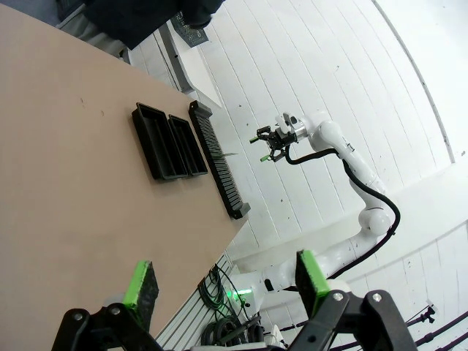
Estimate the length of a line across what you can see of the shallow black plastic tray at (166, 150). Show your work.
Real size ≈ 19.3 cm
Edges: (143, 104), (171, 178)
Size in pixels = √((171 - 143)² + (178 - 104)²) = 79 px
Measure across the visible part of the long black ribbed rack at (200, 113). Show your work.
Real size ≈ 48.0 cm
Edges: (194, 101), (242, 217)
Size in pixels = √((242 - 194)² + (217 - 101)²) = 126 px
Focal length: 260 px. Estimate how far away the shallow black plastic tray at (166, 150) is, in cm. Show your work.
Depth = focal length · real size / size in pixels = 260 · 19.3 / 79 = 63.5 cm
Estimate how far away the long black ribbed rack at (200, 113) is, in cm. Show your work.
Depth = focal length · real size / size in pixels = 260 · 48.0 / 126 = 99.0 cm
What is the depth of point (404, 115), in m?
1.850
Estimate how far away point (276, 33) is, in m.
2.061
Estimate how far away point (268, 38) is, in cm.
208.5
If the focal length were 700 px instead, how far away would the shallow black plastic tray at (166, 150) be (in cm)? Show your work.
Depth = focal length · real size / size in pixels = 700 · 19.3 / 79 = 171.0 cm
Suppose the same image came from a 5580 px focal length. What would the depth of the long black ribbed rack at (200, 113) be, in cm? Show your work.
Depth = focal length · real size / size in pixels = 5580 · 48.0 / 126 = 2125.7 cm
